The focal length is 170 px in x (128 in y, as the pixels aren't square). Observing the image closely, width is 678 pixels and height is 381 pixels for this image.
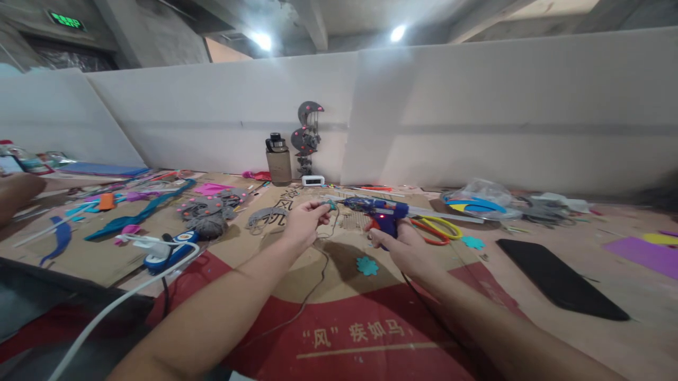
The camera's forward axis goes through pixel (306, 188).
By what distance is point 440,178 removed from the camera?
1.979 ft

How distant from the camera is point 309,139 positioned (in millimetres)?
540

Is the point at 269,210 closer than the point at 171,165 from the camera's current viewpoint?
Yes

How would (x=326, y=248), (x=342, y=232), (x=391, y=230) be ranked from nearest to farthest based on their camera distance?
1. (x=391, y=230)
2. (x=326, y=248)
3. (x=342, y=232)

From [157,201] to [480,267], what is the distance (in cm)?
85.2

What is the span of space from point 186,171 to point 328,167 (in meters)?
0.667

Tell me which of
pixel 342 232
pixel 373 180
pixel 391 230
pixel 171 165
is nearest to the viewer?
pixel 391 230

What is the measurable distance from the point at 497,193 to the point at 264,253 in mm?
647

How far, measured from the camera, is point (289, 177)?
64.7 centimetres

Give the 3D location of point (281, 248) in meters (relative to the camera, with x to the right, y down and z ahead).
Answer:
(-0.038, 0.123, 0.259)

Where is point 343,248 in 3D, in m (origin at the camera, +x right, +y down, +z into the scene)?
(0.083, 0.171, 0.365)

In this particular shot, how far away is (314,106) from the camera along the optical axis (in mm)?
464

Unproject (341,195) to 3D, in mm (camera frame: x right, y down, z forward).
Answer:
(122, 32, 569)

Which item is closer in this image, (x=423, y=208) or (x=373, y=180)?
(x=423, y=208)

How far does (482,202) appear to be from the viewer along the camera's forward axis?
0.461m

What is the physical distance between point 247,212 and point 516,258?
63.8 cm

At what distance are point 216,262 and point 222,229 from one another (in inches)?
3.60

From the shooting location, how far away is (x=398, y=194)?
576 mm

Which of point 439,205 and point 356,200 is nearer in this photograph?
point 356,200

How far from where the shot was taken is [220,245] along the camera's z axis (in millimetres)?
376

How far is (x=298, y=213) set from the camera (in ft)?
1.009

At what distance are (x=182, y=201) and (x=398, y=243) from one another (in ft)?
2.065

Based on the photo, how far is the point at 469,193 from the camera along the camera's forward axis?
1.650 ft
